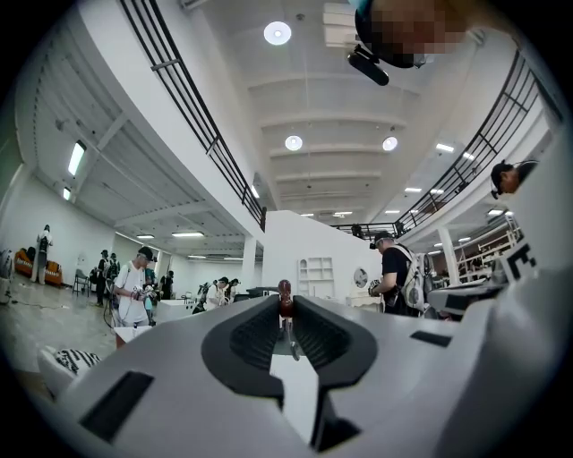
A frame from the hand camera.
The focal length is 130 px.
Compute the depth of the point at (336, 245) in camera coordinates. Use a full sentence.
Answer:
From the lens, the point at (336, 245) is about 4.27 metres away.
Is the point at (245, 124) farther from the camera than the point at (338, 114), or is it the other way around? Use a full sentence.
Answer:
Of the point at (245, 124) and the point at (338, 114), the one farther from the camera is the point at (338, 114).
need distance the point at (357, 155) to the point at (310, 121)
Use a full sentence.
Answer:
The segment joining the point at (357, 155) and the point at (310, 121) has a length of 3.01 metres.
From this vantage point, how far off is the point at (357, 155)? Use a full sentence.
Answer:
In camera coordinates, the point at (357, 155) has a depth of 5.82 metres.
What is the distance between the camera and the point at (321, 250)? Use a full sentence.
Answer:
In camera coordinates, the point at (321, 250) has a depth of 4.24 metres.
